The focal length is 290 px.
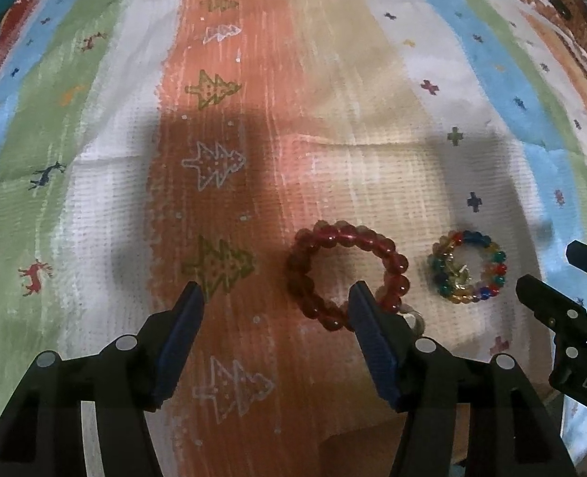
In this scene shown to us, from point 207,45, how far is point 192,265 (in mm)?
186

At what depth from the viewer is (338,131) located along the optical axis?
197 millimetres

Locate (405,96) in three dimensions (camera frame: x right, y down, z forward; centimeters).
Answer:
(9.7, -11.7, 21.3)

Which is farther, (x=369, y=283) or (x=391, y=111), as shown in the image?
(x=391, y=111)

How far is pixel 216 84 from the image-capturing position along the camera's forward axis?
0.194 meters

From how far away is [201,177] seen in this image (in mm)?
174

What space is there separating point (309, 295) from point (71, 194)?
173 mm

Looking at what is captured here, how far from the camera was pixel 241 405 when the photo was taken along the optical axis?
0.139 metres

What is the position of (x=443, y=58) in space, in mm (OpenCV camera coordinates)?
(162, -183, 235)

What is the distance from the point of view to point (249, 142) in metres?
0.185

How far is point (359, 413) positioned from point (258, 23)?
32.0 cm

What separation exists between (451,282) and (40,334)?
0.921ft

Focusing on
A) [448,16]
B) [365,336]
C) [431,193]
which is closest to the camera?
[365,336]

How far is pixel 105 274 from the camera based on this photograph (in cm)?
15.1

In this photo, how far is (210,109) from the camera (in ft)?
0.615

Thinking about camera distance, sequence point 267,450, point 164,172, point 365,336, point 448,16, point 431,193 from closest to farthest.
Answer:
point 365,336
point 267,450
point 164,172
point 431,193
point 448,16

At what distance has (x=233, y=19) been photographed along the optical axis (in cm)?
21.6

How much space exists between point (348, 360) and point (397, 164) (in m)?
0.135

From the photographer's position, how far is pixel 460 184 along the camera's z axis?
197 mm

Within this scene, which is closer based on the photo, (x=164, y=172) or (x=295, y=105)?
(x=164, y=172)

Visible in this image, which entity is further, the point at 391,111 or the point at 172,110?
the point at 391,111

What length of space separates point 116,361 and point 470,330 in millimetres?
205

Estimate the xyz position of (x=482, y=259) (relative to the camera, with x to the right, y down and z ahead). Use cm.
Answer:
(13.9, 1.8, 18.4)
